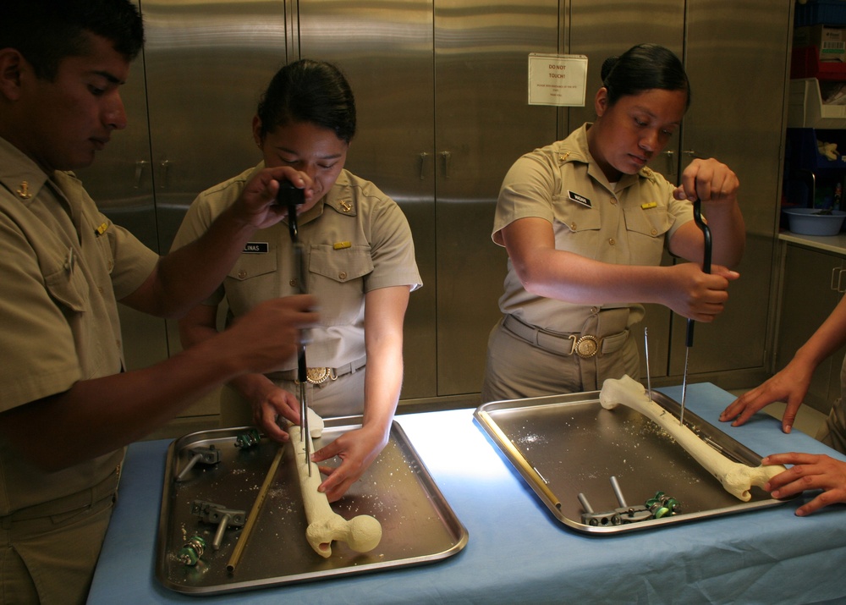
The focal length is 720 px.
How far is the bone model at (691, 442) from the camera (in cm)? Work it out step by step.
Opposite edges: (601, 389), (765, 486)
Actual size ≈ 38.7 cm
Apparent size = √((765 - 601)² + (486 - 389)²) = 191 px
Depth = focal length × actual size / apparent size = 720 × 38.7 / 191 = 145.9 cm
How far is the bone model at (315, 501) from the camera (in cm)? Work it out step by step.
Opposite edges: (289, 427), (381, 538)
Actual size ≈ 22.7 cm
Apparent size = √((381 - 289)² + (538 - 427)²) = 144 px
Depth = focal length × actual size / apparent size = 720 × 22.7 / 144 = 113.5 cm
